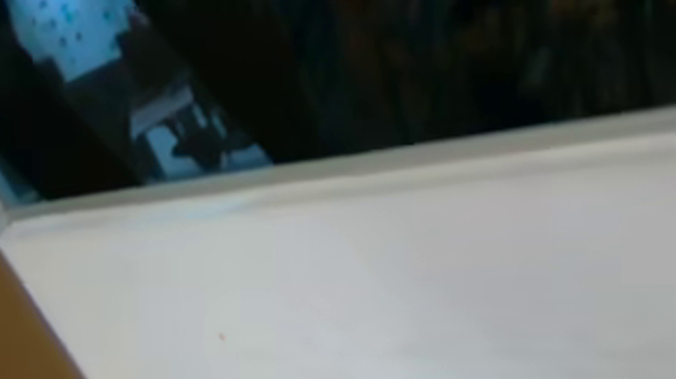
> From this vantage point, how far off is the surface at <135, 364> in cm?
107.1
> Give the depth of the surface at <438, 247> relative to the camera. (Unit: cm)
71.2
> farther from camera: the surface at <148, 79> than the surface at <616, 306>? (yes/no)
yes
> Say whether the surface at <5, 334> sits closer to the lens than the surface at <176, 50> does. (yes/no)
no
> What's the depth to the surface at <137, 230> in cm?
92.1
